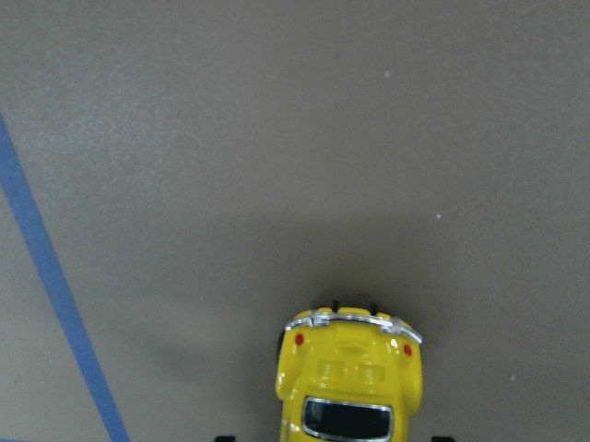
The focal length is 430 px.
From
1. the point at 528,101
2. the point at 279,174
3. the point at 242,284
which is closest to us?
the point at 528,101

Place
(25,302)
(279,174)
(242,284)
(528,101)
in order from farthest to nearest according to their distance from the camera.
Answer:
(25,302), (242,284), (279,174), (528,101)

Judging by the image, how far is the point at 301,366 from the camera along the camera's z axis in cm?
13.4

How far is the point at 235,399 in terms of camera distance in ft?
0.602

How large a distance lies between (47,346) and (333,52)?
17.5cm

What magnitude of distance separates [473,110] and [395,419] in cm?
9.2

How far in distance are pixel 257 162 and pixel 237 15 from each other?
0.040 metres

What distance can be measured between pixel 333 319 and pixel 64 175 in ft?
0.330

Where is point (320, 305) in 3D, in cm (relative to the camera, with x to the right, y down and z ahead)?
(0.9, 3.0, 15.1)

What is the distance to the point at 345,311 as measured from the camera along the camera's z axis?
0.450 feet

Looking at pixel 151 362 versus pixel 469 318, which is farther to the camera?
pixel 151 362

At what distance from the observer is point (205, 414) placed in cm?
19.2

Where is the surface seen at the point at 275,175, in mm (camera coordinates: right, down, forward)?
(-6, -13, 129)

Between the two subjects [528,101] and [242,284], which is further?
[242,284]

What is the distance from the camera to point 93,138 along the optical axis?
0.133m

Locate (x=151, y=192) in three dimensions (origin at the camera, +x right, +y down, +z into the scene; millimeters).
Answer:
(-47, -9, 139)

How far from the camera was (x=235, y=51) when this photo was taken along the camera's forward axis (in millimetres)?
113

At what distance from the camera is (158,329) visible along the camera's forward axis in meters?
0.170

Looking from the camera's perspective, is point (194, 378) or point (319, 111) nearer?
point (319, 111)

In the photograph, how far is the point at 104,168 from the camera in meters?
0.138

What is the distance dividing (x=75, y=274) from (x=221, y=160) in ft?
0.266

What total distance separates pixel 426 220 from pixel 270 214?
4.8cm

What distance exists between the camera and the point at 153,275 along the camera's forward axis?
0.515 ft
